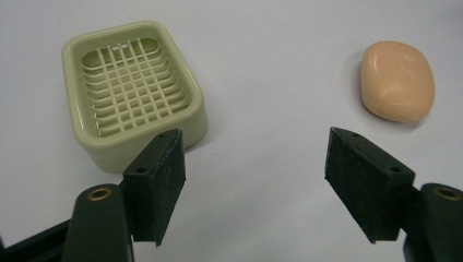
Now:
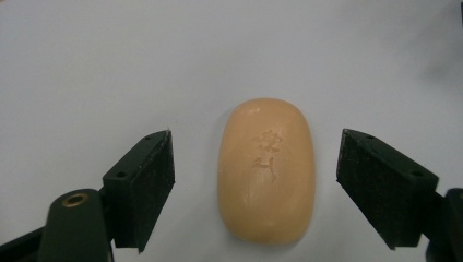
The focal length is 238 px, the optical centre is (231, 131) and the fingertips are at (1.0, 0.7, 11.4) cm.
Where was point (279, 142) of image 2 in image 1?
[409, 64]
